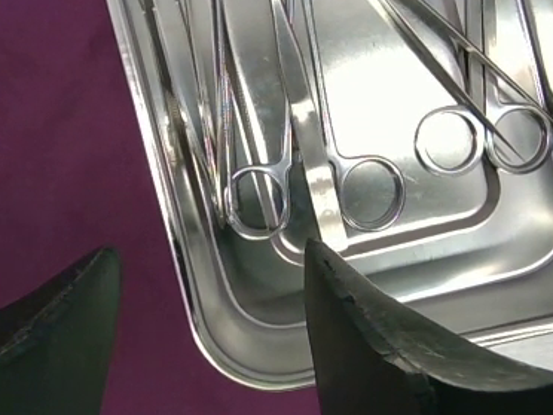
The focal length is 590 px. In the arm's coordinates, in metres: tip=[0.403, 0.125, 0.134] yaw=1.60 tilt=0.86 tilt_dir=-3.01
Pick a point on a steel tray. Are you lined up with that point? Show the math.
Steel tray: pixel (506, 258)
Where the gripper would land if it went straight down: (247, 222)
Gap right in the image: about 0.105 m
Gap up in the image: about -0.015 m
Image right, in the arm's axes = (cos(yaw), sin(yaw)) = (cos(1.60), sin(1.60)) = (-0.029, 1.000)
Image up, in the arm's axes = (-sin(yaw), cos(yaw)) = (-1.000, -0.029)
Move = gap right * image right + gap up * image up = 0.105 * (-0.029, 1.000) + (-0.015) * (-1.000, -0.029) = (0.012, 0.105) m
New position = tip + move = (0.403, 0.125) + (0.012, 0.105) = (0.415, 0.230) m
Length of the move = sqrt(0.012^2 + 0.105^2) = 0.106 m
Lined up (within 0.02 m)? 0.106 >= 0.02, so no
